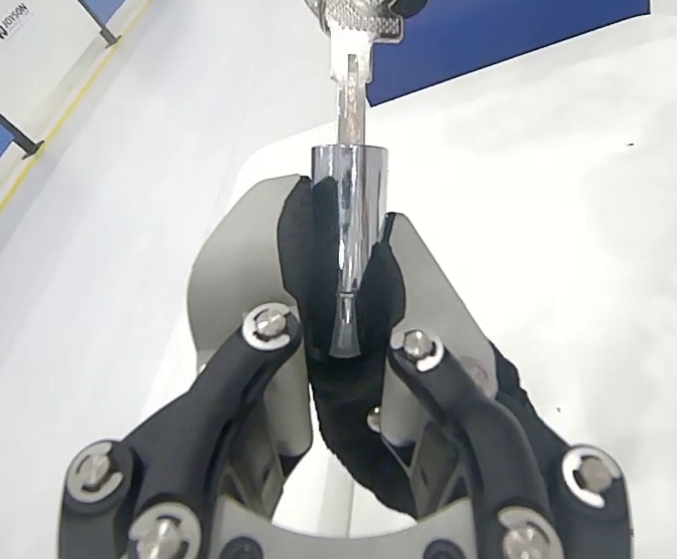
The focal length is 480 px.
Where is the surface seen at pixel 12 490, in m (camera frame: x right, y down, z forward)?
(-0.958, 0.619, 1.451)

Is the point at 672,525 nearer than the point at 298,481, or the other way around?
the point at 672,525

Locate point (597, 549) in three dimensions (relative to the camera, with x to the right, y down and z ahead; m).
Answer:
(0.035, 0.037, 0.067)

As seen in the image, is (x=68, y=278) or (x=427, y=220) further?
(x=68, y=278)

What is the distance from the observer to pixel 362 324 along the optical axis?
0.362 ft

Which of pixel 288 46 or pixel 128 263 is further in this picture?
pixel 288 46

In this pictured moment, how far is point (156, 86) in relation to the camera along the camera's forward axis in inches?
112.09

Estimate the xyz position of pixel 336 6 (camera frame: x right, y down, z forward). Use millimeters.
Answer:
(-1, -72, 119)

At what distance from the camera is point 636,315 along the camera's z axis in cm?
35.0

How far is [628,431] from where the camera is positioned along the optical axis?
315 mm

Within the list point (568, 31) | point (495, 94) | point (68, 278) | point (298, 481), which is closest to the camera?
point (298, 481)

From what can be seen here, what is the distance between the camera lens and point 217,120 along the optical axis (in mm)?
2211

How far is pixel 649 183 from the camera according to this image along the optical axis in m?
0.403

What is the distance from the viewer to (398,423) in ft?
0.302

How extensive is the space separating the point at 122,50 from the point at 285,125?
8.793 feet

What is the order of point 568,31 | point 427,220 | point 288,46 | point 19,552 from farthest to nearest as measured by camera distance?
point 288,46 → point 19,552 → point 568,31 → point 427,220

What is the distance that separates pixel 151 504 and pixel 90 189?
2695mm

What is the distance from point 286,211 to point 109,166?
269.9 cm

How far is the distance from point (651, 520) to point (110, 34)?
15.736ft

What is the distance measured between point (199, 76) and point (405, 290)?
2.904m

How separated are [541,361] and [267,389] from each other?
12.90 inches

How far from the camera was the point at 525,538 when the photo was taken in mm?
63

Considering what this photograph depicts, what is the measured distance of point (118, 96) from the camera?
3.082 metres
